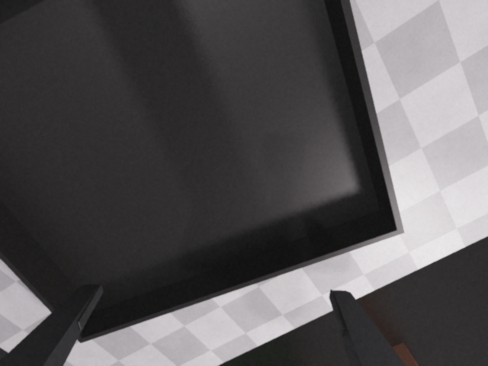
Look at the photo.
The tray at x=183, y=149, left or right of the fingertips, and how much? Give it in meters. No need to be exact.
The sideways correction needed to align the end effector with the tray at x=183, y=149 is 0.04 meters to the left.
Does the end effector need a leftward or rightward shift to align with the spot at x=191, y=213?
Relative to the gripper, the spot at x=191, y=213 is on the left.
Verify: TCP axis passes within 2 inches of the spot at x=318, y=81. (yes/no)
No.
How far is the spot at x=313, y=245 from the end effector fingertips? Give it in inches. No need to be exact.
Distance from the claw tips to the spot at x=313, y=245 is estimated at 7 inches.
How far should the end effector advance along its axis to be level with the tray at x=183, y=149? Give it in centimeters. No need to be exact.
The approach-axis offset between the TCP and the tray at x=183, y=149 is 15 centimeters.
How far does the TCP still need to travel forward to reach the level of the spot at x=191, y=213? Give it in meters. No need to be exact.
The axial distance from the jaws to the spot at x=191, y=213 is 0.15 meters.
